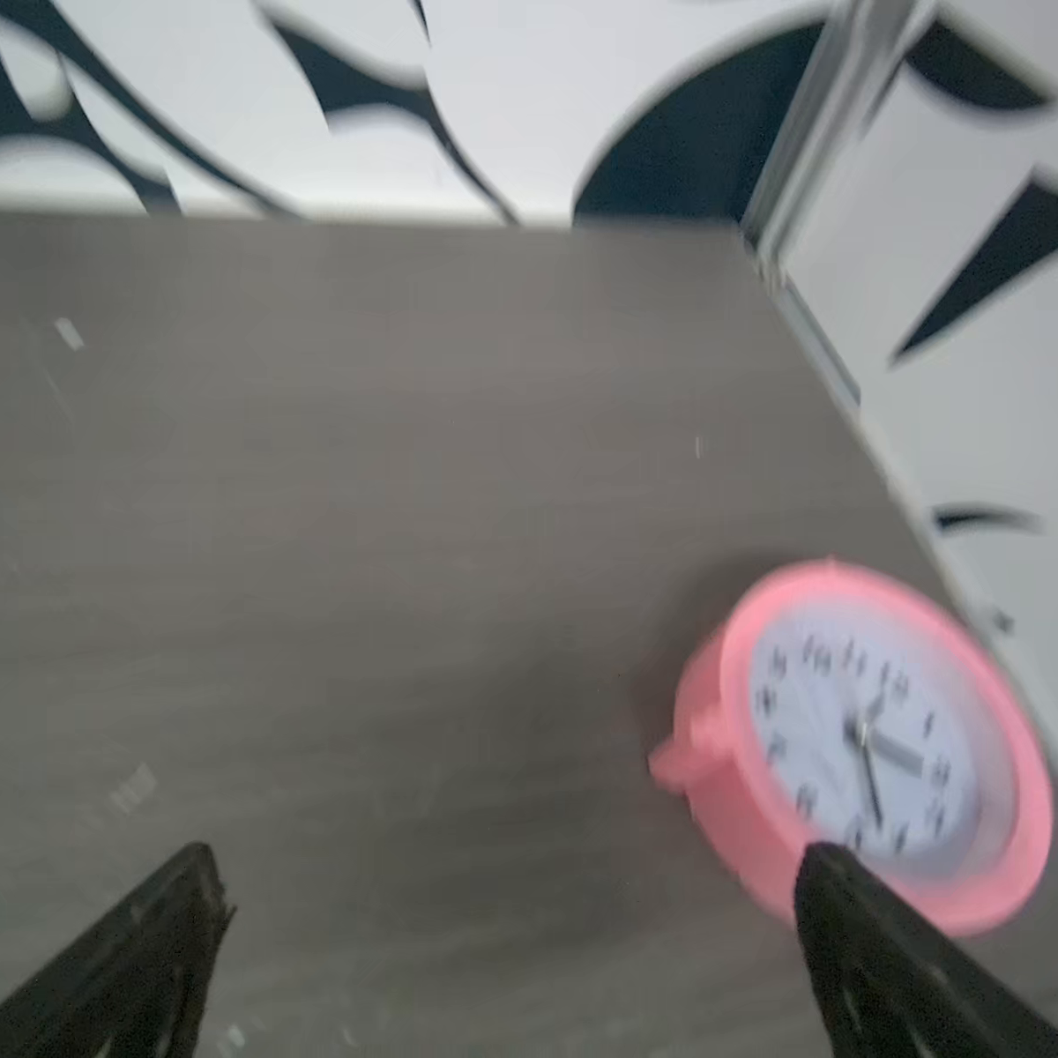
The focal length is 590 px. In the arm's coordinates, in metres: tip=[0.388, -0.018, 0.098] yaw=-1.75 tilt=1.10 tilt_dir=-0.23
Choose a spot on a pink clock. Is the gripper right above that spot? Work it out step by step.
Pink clock: at (871, 741)
Going straight down, the gripper lands at: (494, 933)
Gap right in the picture ~ 0.117 m
Gap up in the picture ~ 0.049 m
Picture right, in the arm's axes = (cos(yaw), sin(yaw)) = (cos(-1.75), sin(-1.75)) = (-0.178, -0.984)
Picture up, in the arm's axes = (-sin(yaw), cos(yaw)) = (0.984, -0.178)
Move = gap right * picture right + gap up * picture up = 0.117 * (-0.178, -0.984) + 0.049 * (0.984, -0.178) = (0.027, -0.124) m
Goal = tip + move = (0.388, -0.018) + (0.027, -0.124) = (0.415, -0.142) m
Length of the move = sqrt(0.027**2 + (-0.124)**2) = 0.127 m
Lined up (within 0.02 m)? 0.127 >= 0.02, so no
